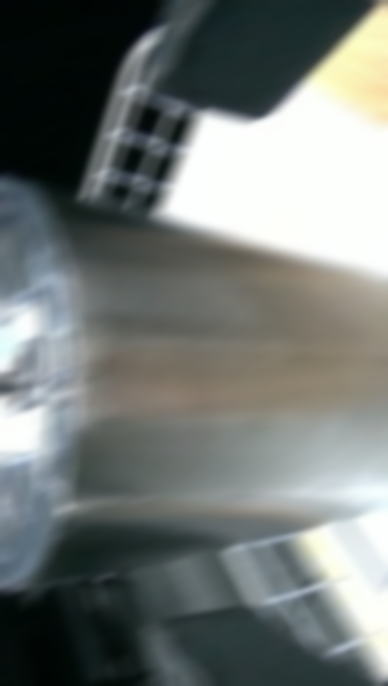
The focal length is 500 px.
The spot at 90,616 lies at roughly 135.9 centimeters from the camera.
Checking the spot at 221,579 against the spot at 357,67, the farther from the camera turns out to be the spot at 221,579.
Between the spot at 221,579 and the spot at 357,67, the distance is 145.3 centimeters.
